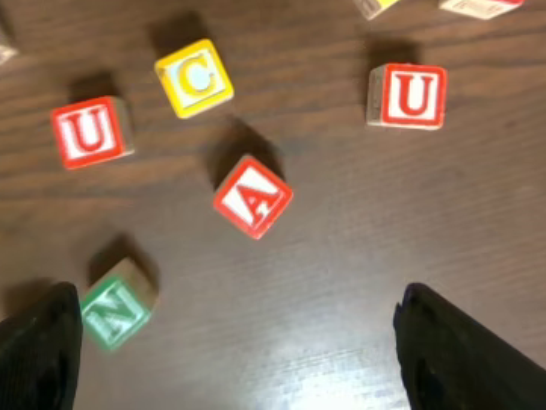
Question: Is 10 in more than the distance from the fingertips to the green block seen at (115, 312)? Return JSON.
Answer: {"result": true}

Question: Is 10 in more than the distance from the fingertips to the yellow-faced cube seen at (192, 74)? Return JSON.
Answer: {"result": true}

